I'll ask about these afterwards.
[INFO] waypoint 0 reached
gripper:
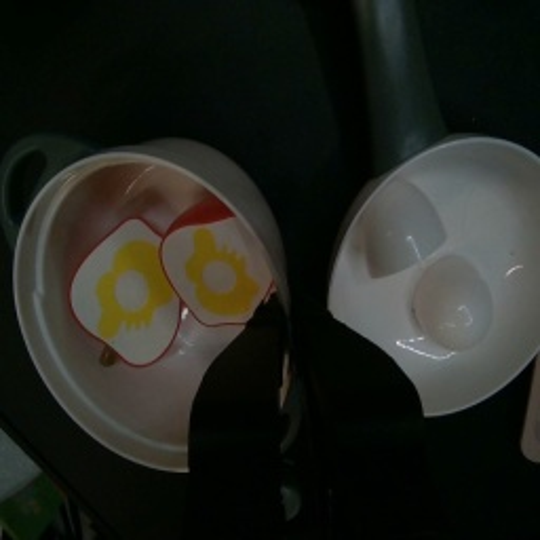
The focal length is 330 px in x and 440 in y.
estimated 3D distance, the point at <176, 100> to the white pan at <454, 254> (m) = 0.160
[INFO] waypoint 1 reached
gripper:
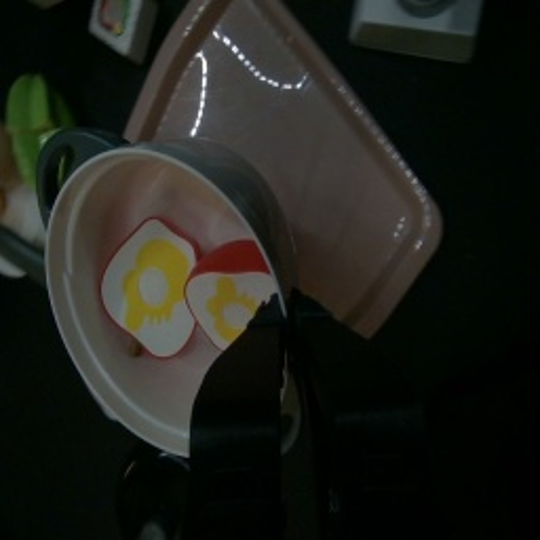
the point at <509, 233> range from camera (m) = 0.212
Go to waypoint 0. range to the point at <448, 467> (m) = 0.228
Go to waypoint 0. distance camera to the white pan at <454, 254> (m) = 0.178
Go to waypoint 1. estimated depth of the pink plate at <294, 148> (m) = 0.241
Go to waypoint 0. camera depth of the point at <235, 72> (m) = 0.166
